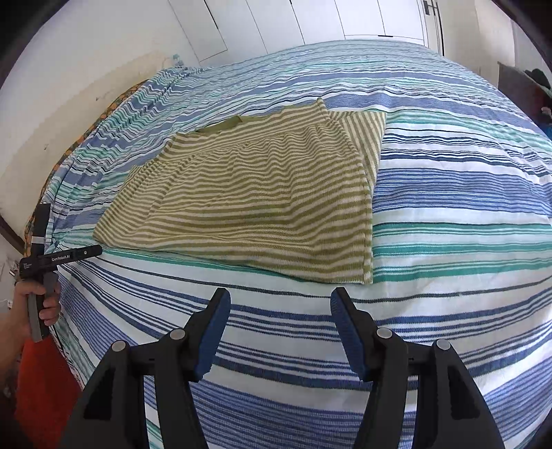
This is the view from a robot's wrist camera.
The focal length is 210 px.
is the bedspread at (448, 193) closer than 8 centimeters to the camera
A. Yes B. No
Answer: B. No
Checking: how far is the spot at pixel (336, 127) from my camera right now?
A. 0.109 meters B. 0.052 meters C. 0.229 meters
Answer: C. 0.229 meters
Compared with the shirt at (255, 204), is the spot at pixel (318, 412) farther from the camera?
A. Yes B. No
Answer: B. No
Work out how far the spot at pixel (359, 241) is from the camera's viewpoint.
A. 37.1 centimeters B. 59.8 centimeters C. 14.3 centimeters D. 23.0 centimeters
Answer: C. 14.3 centimeters
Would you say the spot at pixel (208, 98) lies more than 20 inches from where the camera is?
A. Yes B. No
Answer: A. Yes
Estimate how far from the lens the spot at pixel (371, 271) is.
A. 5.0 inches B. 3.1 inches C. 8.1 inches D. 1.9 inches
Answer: A. 5.0 inches
